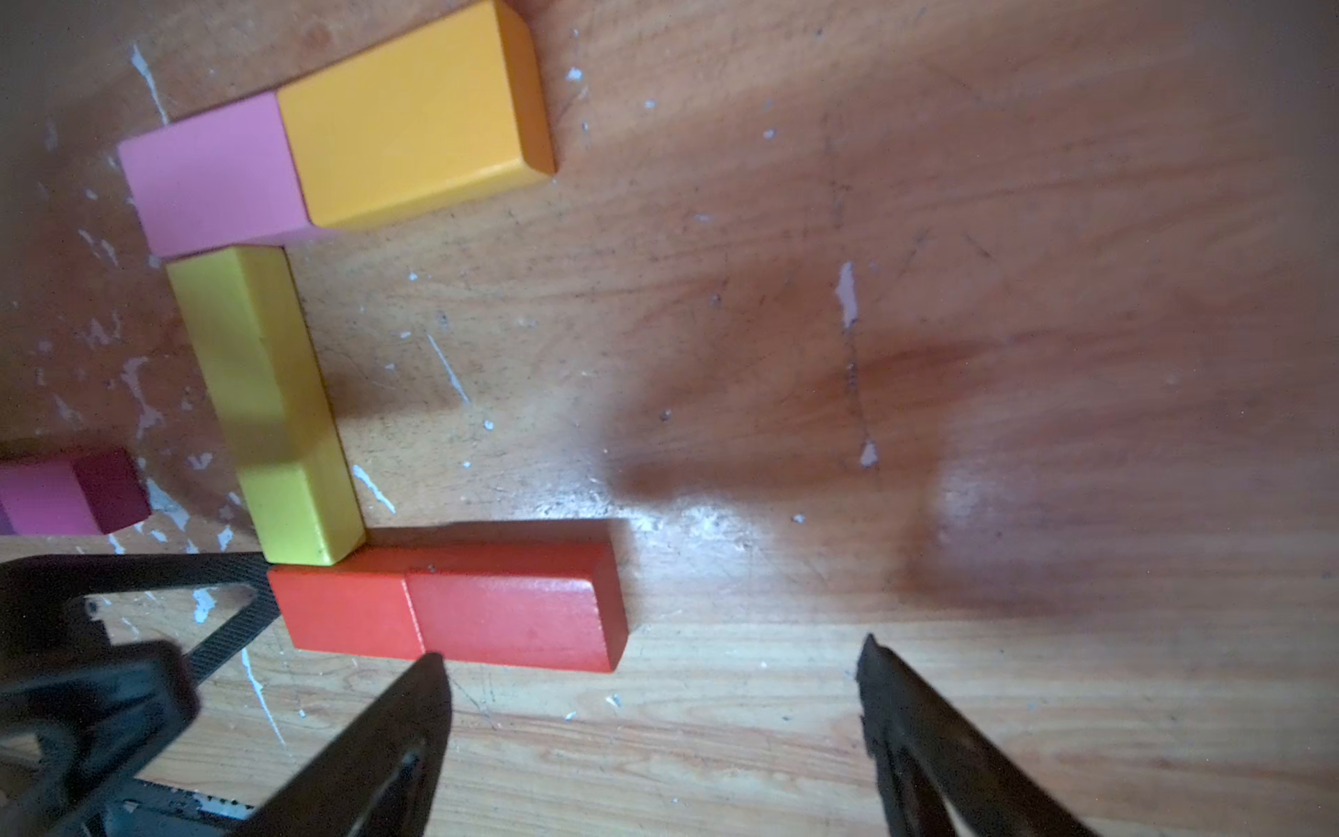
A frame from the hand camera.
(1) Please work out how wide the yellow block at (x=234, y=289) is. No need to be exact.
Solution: Something like 33 millimeters.
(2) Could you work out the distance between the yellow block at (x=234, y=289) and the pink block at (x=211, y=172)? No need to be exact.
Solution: 28 millimeters or so.
